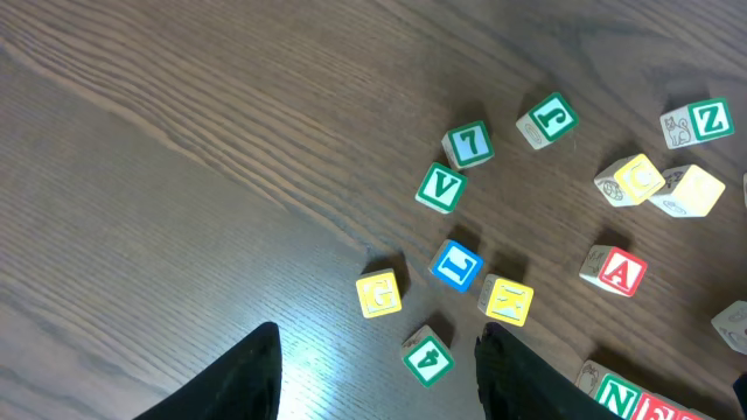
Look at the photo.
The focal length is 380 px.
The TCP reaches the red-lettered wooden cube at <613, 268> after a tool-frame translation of 7 in to the right, 4 in down and 7 in forward.
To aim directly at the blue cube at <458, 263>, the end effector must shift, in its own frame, down.
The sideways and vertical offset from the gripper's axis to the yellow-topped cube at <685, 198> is 9 in to the right and 2 in down.
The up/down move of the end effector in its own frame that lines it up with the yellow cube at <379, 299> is 5 in down.
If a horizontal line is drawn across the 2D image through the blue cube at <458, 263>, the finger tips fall below it.
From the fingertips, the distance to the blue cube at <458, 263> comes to 8 in.
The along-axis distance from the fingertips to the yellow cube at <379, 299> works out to 6 in.
